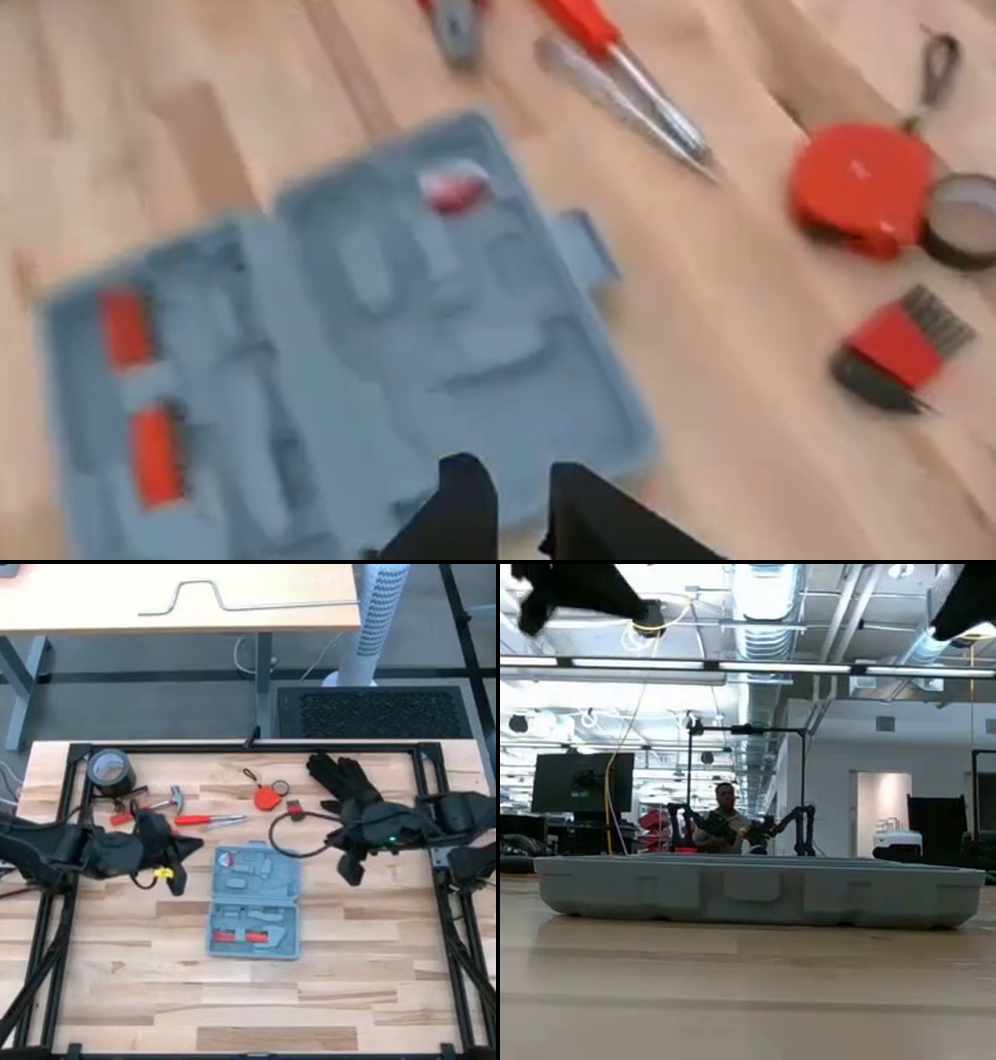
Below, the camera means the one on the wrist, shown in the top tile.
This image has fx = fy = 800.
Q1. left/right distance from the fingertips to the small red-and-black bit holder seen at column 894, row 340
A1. 17.8 cm to the right

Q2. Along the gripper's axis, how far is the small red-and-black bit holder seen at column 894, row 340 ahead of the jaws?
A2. roughly 22.5 cm

